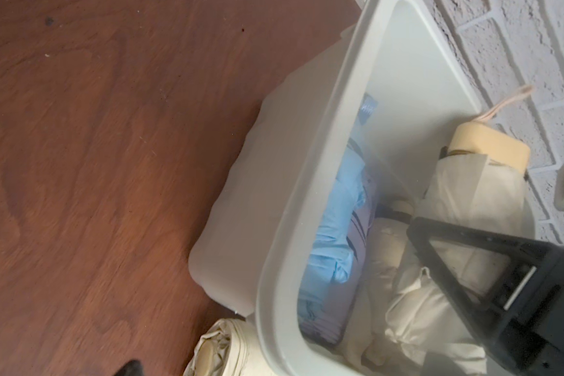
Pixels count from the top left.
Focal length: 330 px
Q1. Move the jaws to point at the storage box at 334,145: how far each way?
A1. Right by 20 millimetres; up by 37 millimetres.

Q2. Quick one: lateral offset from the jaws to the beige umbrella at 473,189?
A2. Right by 134 millimetres.

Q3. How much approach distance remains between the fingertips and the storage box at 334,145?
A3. 73 millimetres.

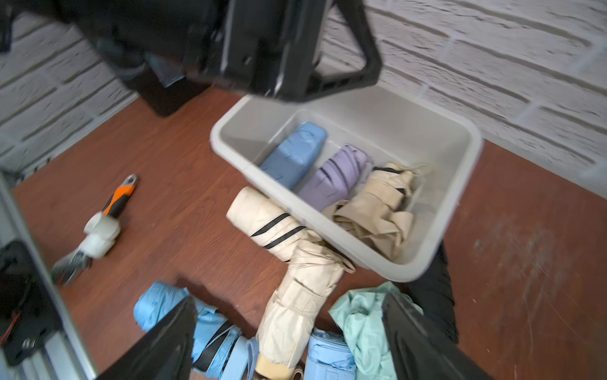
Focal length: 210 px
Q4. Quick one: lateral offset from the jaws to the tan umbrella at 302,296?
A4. Right by 11 millimetres.

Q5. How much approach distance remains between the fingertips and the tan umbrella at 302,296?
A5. 117 millimetres.

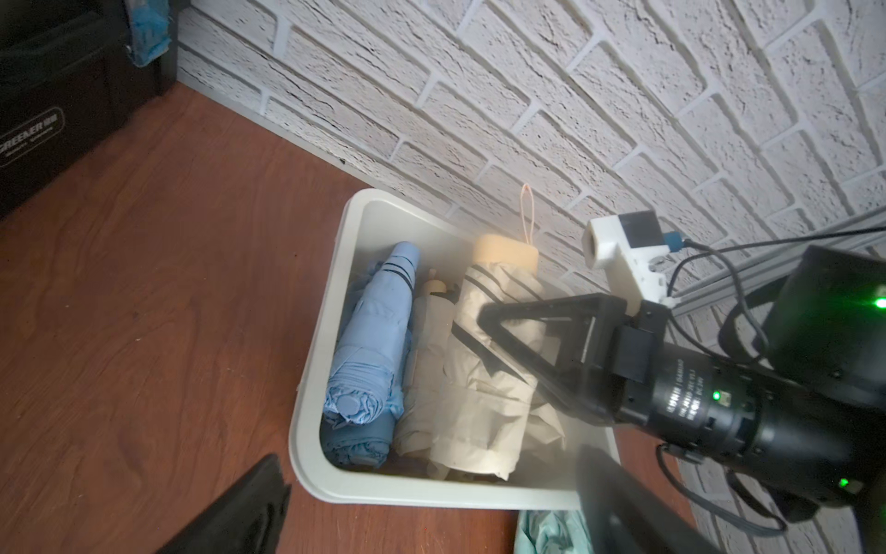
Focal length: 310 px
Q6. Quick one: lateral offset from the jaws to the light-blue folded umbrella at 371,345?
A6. Left by 44 millimetres.

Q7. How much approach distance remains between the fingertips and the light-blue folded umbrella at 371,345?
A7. 109 millimetres.

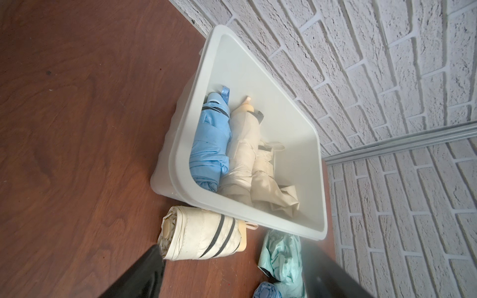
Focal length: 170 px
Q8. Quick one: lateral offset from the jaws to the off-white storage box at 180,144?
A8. Left by 43 millimetres.

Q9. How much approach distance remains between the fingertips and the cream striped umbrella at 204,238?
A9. 97 millimetres.

